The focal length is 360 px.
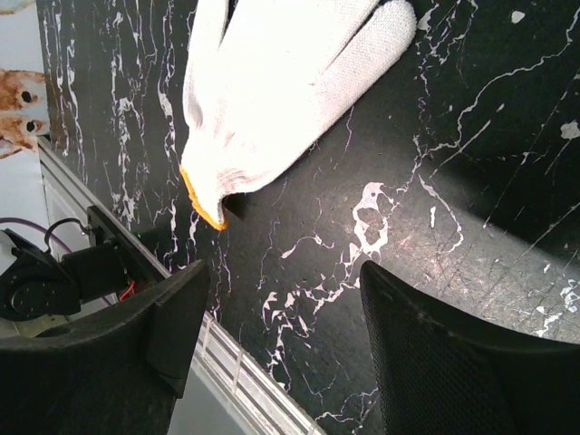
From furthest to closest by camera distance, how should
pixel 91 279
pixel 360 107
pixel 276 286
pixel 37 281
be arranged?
pixel 91 279 → pixel 37 281 → pixel 276 286 → pixel 360 107

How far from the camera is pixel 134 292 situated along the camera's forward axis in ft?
1.436

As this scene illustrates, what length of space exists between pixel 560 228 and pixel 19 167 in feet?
2.420

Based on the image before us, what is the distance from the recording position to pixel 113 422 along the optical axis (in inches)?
2.79

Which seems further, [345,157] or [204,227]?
[204,227]

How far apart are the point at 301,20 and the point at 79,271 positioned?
35.7 cm

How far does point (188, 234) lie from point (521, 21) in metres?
0.293

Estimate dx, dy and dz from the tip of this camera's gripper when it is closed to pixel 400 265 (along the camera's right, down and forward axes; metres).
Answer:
(0.063, 0.005, 0.048)

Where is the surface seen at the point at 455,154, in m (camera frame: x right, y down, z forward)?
(0.076, -0.031, 0.164)

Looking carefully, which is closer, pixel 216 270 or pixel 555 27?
pixel 555 27

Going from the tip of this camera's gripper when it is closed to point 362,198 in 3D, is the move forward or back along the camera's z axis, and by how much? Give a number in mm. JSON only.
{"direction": "forward", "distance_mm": 54}

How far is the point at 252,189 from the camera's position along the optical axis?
244mm

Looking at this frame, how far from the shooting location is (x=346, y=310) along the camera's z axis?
23.1 centimetres

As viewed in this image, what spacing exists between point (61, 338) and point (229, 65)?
0.214 metres

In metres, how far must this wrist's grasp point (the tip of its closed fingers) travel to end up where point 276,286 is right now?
0.128

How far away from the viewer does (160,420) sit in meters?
0.093

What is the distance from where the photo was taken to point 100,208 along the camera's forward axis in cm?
48.0

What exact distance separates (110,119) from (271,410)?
0.349 meters

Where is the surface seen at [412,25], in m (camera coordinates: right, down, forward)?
(0.055, -0.088, 0.159)

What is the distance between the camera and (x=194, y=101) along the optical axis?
0.265 meters

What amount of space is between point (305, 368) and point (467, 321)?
0.212 metres

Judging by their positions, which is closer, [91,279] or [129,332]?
[129,332]

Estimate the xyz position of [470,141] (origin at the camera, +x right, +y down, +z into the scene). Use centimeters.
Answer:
(8.1, -3.6, 15.8)

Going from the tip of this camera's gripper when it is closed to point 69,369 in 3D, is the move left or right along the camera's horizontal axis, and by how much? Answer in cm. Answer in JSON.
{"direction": "left", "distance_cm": 3.2}

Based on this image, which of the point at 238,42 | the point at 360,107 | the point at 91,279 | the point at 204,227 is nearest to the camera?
the point at 360,107

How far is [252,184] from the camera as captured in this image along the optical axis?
9.59 inches

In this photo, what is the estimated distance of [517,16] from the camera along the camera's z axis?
13.6 centimetres
